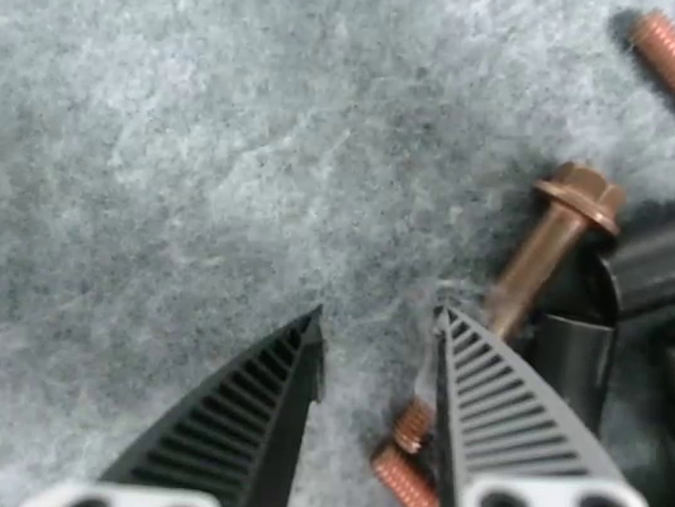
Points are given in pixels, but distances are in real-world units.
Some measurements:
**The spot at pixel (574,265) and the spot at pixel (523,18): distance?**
About 5.8 centimeters

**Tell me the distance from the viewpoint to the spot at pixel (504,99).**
About 13.2 centimeters

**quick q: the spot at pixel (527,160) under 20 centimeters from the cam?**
Yes

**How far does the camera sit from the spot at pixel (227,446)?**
About 9.1 centimeters

